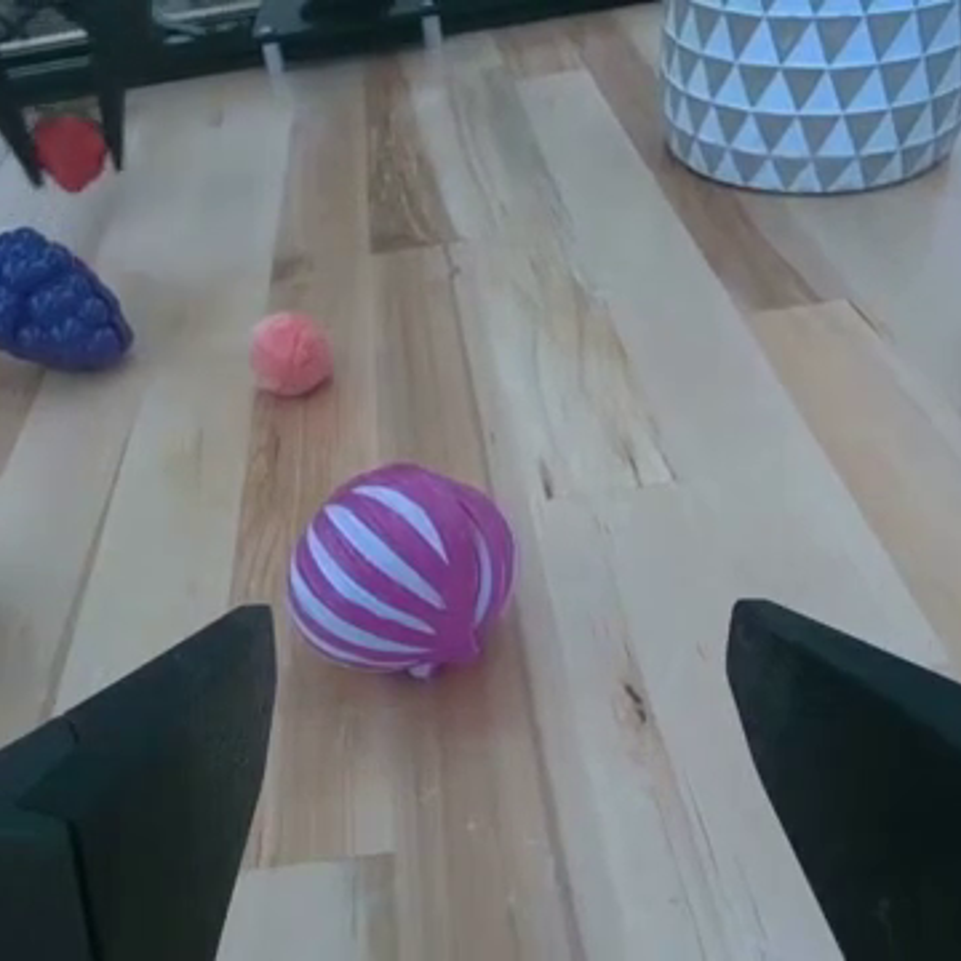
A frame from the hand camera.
- what's the camera-frame offset from the white patterned pot at (820, 89) to the pink striped ball at (404, 551) (left/right, up/down, forward/back)?
- 16 centimeters to the left, 17 centimeters down and 14 centimeters back
- Is the pink striped ball wider than a width of 3 centimeters? Write 1 for yes and 0 for no.
- 1
